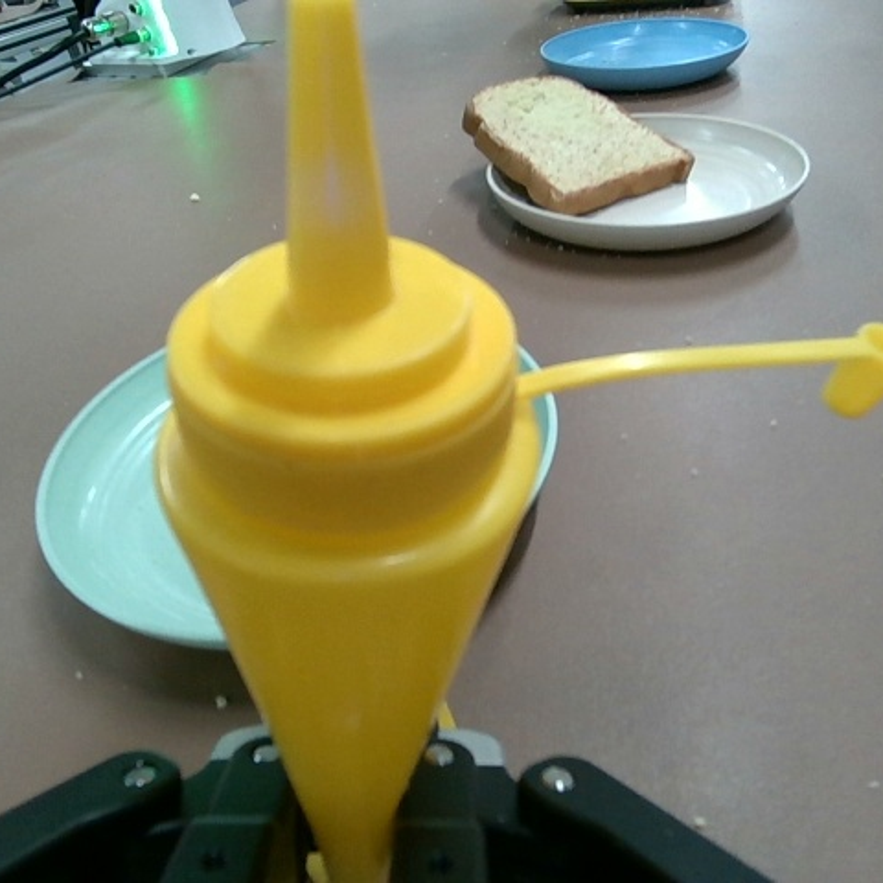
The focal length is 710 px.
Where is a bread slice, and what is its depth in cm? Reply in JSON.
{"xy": [550, 133], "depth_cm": 47.9}
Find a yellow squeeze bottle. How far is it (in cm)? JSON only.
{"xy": [350, 446], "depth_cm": 6.0}
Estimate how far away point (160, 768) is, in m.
0.113
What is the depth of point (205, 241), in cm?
49.7
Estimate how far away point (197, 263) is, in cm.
46.9
